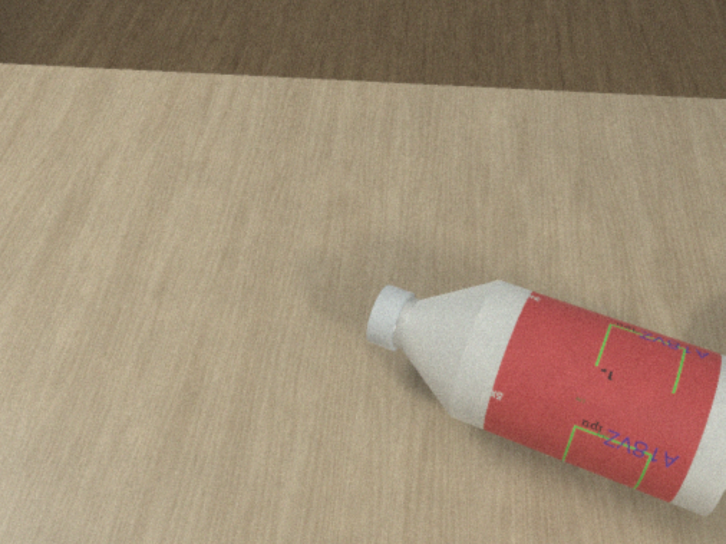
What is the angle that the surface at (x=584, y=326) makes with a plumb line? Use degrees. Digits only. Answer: 79
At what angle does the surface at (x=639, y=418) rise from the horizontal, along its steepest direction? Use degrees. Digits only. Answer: 44
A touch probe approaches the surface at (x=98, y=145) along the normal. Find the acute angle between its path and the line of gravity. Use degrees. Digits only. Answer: 0
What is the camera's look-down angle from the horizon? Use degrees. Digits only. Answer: 48
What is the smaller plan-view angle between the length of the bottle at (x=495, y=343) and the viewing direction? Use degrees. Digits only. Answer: 64
